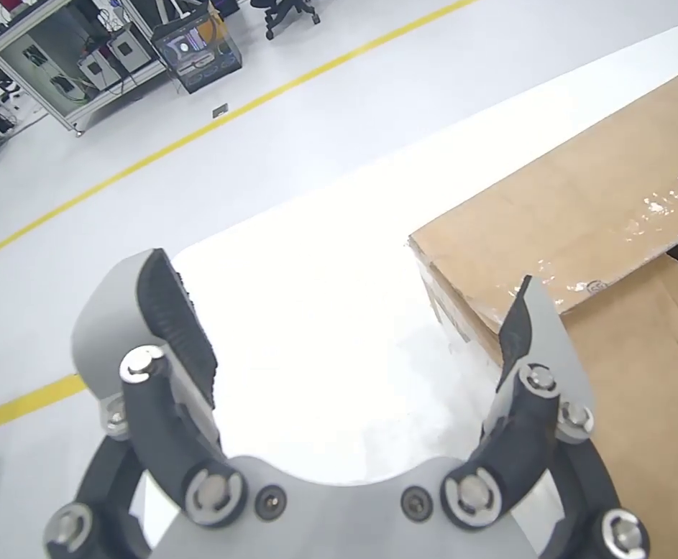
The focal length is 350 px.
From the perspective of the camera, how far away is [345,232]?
0.506 meters

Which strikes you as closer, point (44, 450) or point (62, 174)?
point (44, 450)

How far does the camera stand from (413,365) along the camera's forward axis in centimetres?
38.1

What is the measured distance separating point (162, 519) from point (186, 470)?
44.0 cm

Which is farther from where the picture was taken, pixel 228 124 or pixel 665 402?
pixel 228 124

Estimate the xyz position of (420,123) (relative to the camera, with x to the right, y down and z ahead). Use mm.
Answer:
(361, -691, 1477)

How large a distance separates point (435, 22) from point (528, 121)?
1.896 meters

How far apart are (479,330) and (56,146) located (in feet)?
12.951

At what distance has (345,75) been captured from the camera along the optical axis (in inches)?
74.12

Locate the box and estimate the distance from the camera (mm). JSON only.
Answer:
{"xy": [619, 202], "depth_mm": 217}

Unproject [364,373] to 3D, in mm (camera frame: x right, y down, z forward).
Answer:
(29, 107, 396)

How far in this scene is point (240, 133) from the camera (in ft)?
6.365

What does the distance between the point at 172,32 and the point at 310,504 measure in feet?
9.753

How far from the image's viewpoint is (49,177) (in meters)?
2.625

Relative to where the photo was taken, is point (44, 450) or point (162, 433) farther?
point (44, 450)

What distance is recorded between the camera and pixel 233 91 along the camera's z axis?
2245 mm

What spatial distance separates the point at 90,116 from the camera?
3.007 meters

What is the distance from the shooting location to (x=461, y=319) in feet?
0.769
